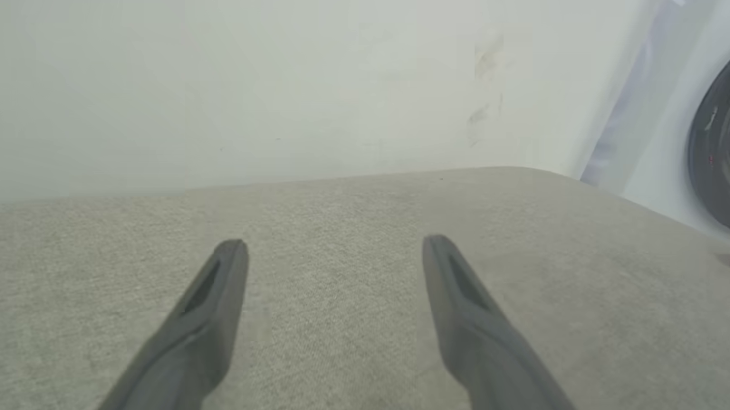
Guess how far the surface at column 510, row 389 is from the lens. A rough figure will do. Answer in a sentence.
The surface at column 510, row 389 has a depth from the camera of 7 cm.
Which is further off, the surface at column 684, row 241 or the surface at column 227, row 286? Answer in a sentence.
Given the surface at column 684, row 241 and the surface at column 227, row 286, the farther one from the lens is the surface at column 684, row 241.
Seen from the camera, which is farther off, the surface at column 327, row 231 or the surface at column 225, row 255? Answer in a sentence.
Comparing the surface at column 225, row 255 and the surface at column 327, row 231, the more distant object is the surface at column 327, row 231.
Is the surface at column 503, row 208 or the surface at column 399, row 72 the nearer one? Answer in a sentence.
Of the two, the surface at column 503, row 208 and the surface at column 399, row 72, the one nearest the camera is the surface at column 503, row 208.
How far apart are the surface at column 399, row 72 and the surface at column 503, row 208 in real space, point to point? A rough figure will do. Answer in a sentence.
The vector from the surface at column 399, row 72 to the surface at column 503, row 208 has a length of 29 cm.
